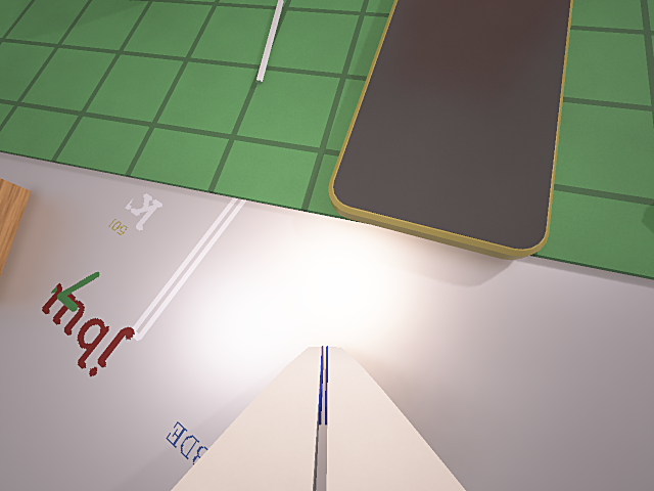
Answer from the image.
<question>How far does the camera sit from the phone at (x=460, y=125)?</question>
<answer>10.0 cm</answer>
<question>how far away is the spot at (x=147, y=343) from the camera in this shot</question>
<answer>9.7 cm</answer>
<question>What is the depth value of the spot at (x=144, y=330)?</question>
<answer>9.9 cm</answer>
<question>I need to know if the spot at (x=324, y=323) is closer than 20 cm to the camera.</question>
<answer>yep</answer>
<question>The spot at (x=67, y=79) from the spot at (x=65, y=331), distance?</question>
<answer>13.4 cm</answer>
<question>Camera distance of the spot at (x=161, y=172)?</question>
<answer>11.7 cm</answer>
